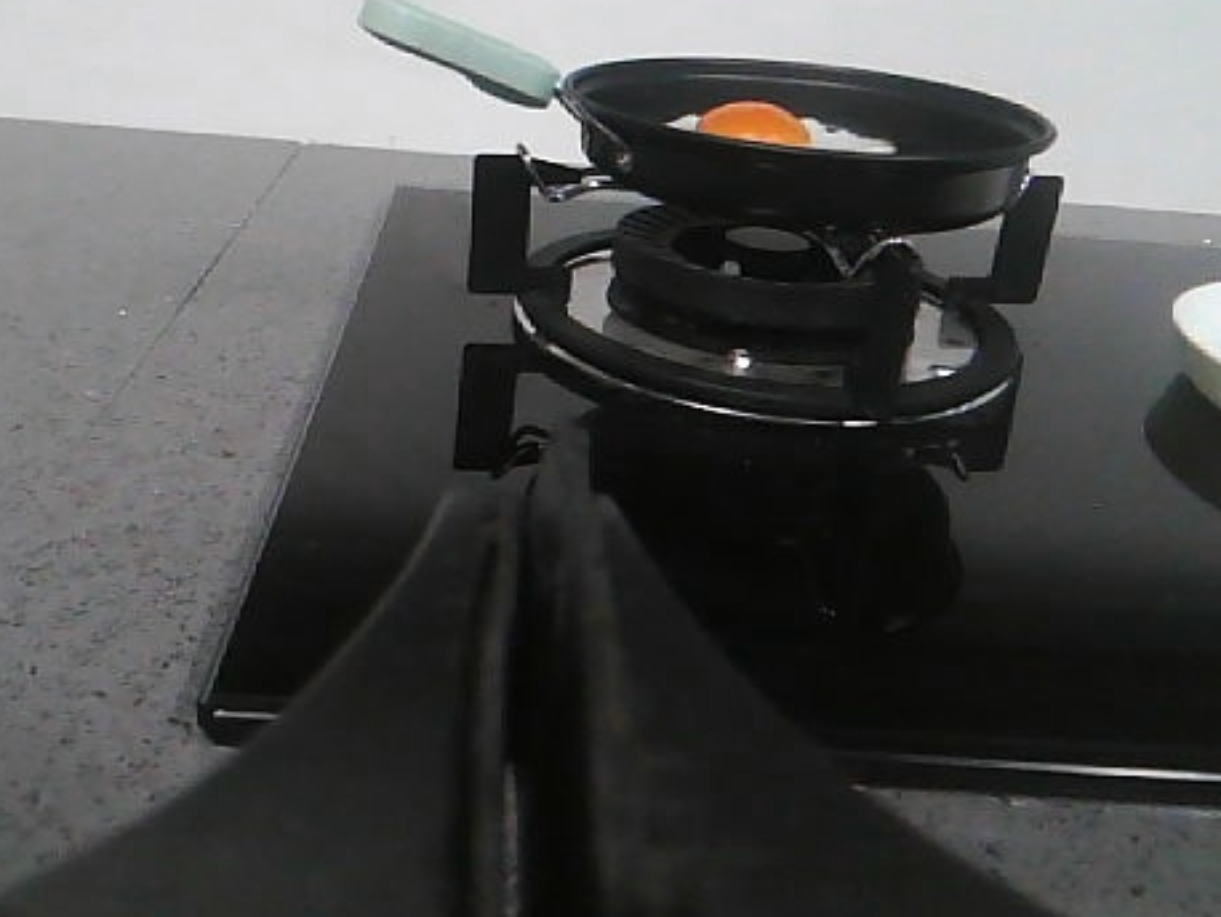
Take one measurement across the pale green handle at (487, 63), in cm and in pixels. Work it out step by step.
Physical span ≈ 6.4 cm
Edges: (363, 8), (558, 95)
Apparent span = √((558 - 363)² + (95 - 8)²) = 214 px
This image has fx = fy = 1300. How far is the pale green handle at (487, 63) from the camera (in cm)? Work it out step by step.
Distance from the camera = focal length · physical span / apparent span = 1300 · 6.4 / 214 = 38.9 cm
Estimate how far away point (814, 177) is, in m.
0.378
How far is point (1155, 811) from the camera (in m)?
0.252
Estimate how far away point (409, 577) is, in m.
0.106
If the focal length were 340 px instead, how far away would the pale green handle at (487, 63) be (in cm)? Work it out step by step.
Distance from the camera = focal length · physical span / apparent span = 340 · 6.4 / 214 = 10.2 cm
